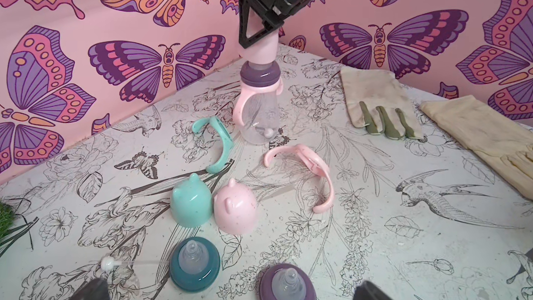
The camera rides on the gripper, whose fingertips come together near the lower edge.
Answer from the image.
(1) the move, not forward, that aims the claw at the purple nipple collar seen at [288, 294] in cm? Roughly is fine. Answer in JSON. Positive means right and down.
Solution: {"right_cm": 6, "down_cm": 18}
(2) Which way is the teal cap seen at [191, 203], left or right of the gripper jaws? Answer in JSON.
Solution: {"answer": "left"}
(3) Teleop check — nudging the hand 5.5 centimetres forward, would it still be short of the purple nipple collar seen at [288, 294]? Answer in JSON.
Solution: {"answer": true}
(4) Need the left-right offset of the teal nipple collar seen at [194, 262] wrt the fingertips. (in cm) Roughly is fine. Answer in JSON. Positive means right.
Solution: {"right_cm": -5}
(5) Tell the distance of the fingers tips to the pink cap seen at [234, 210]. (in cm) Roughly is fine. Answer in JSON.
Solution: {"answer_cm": 26}
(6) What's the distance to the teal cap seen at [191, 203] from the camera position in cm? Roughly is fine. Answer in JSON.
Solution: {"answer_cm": 36}
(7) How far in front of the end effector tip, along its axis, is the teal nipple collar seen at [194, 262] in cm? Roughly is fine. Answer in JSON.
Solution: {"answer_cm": 16}
